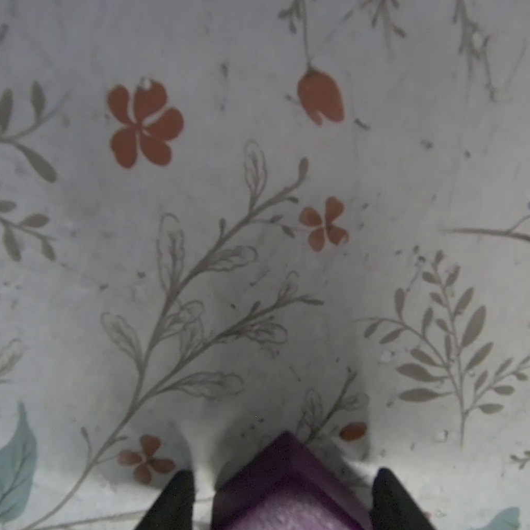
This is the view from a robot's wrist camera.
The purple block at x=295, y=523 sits 0.01 m from the gripper's fingertips.
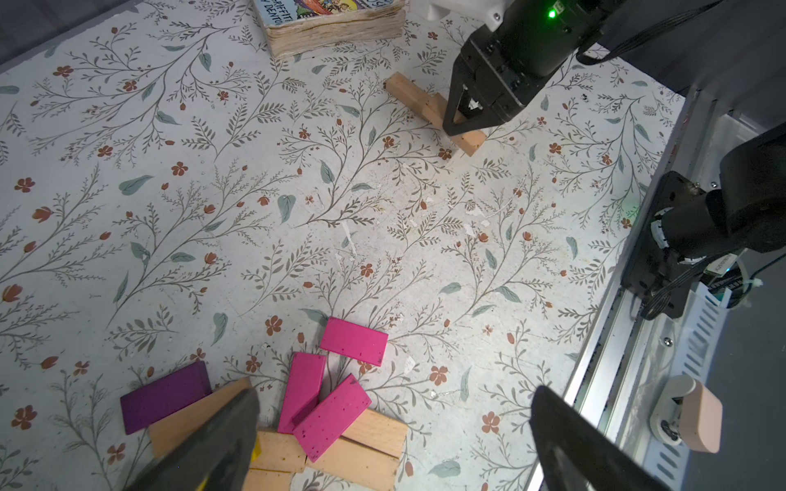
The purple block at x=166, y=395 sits 0.24 m from the gripper's fingertips.
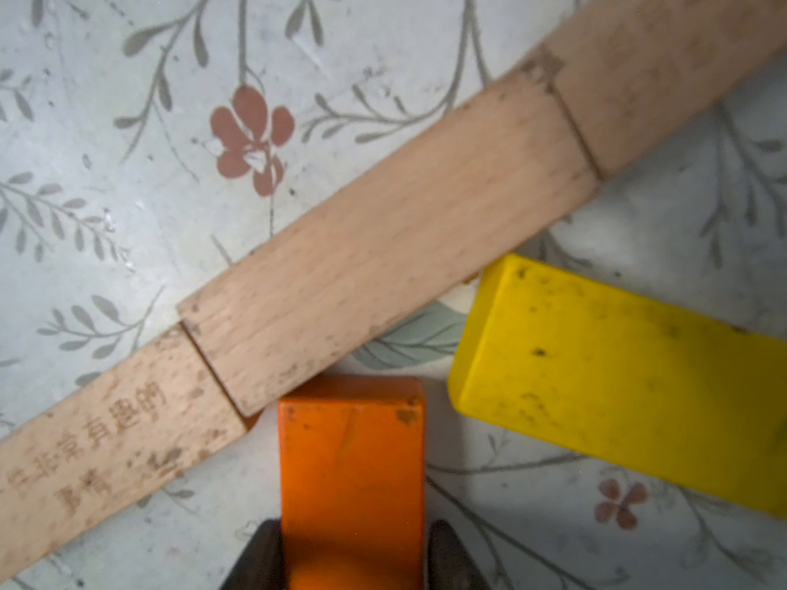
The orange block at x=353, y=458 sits 0.03 m from the gripper's fingertips.
